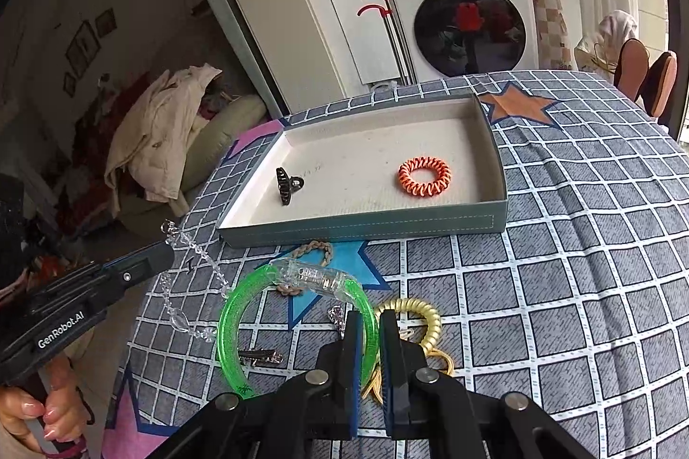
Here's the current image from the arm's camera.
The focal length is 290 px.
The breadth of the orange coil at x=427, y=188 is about 5.1 cm.
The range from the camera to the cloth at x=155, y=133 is 87.1 cm.
